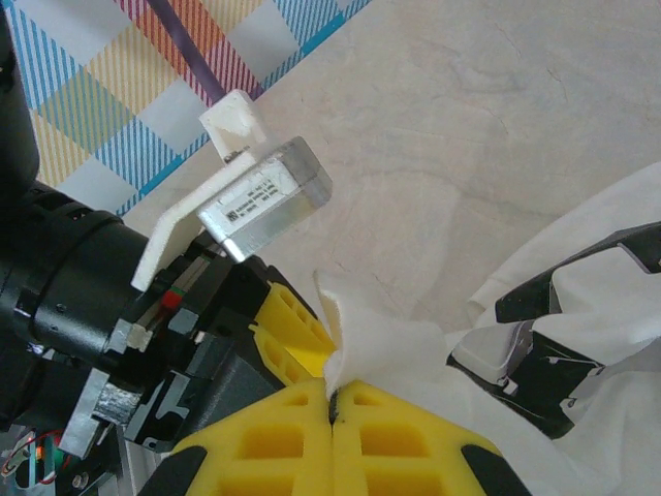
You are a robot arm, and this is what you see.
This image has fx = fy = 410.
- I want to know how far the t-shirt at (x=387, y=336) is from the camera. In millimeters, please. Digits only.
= 99
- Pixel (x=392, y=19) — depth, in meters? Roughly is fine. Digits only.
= 0.54
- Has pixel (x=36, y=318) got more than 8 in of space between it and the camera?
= no
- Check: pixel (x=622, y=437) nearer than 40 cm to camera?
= yes
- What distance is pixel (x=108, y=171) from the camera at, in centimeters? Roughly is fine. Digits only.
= 61
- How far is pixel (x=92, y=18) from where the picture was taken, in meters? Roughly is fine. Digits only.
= 0.50
